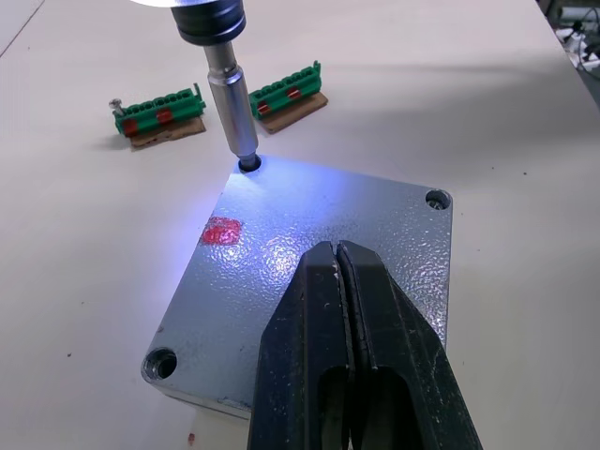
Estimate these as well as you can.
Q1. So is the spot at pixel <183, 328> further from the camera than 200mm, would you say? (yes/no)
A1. No.

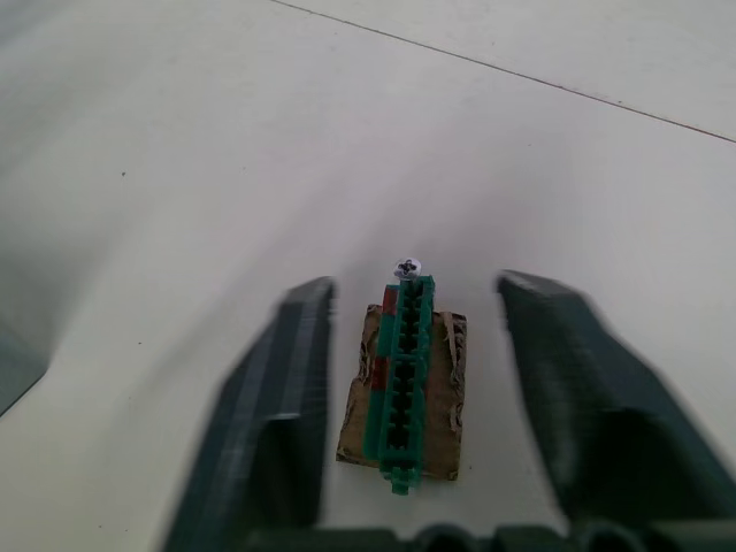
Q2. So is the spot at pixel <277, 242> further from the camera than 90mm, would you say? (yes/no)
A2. Yes.

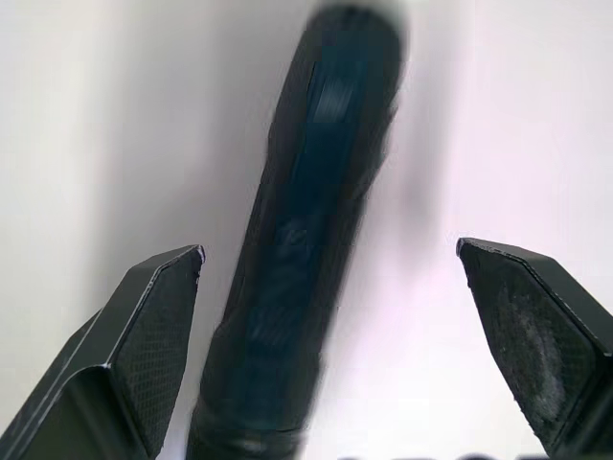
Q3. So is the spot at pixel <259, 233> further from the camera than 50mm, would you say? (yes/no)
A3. Yes.

